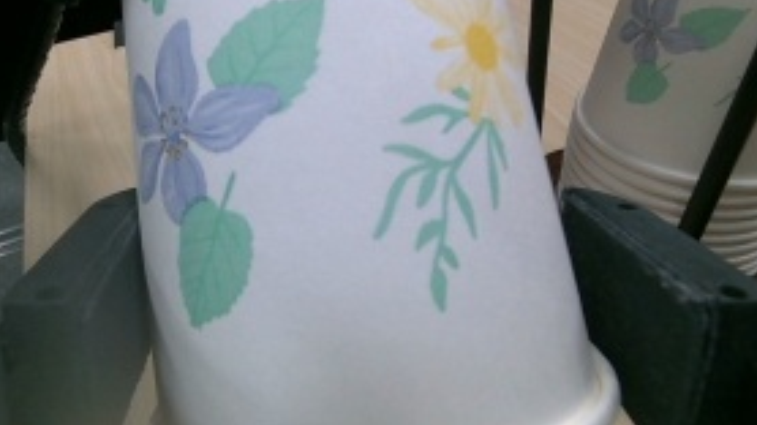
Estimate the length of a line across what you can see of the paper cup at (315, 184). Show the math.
Physical size ≈ 4.5 cm
Opposite edges: (139, 195), (547, 171)
Size in the image = sqrt((547 - 139)^2 + (195 - 171)^2) = 409 px
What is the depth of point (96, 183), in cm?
29.5
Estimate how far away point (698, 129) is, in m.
0.16
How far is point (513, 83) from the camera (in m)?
0.06
